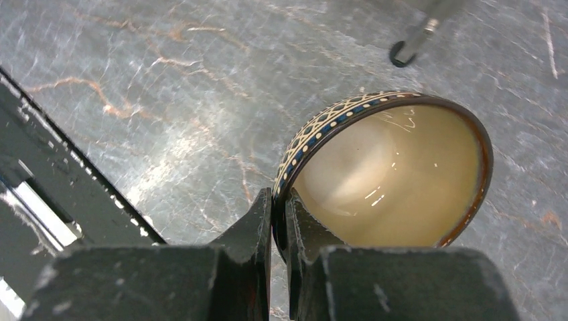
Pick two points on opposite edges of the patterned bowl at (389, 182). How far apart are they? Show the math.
Real size ≈ 10.6 cm
Edge pixels: (276, 174), (492, 165)
Size in pixels = √((492 - 276)² + (174 - 165)²) = 216 px
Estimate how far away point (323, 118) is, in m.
0.12
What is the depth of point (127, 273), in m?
0.03
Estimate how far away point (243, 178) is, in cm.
26.1
